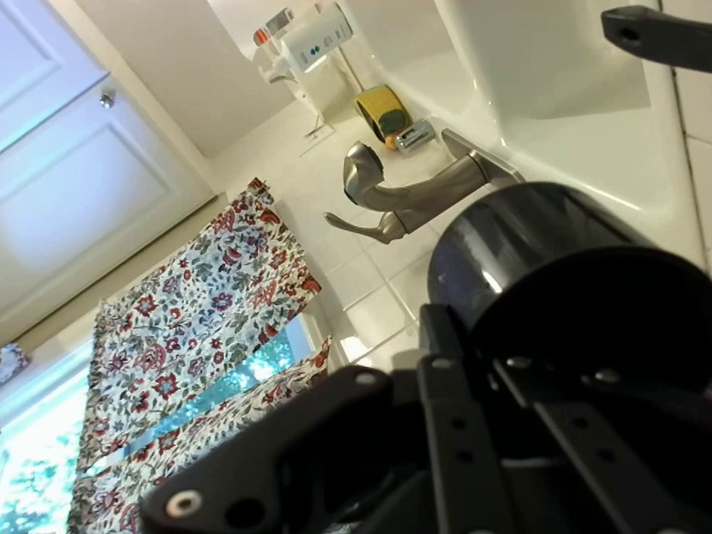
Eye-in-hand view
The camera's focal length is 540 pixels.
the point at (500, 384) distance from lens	0.122 m
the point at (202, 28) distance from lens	1.429 m
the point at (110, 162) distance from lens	1.238 m
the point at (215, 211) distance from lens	1.339 m
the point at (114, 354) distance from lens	1.010 m
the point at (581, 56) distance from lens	0.715 m
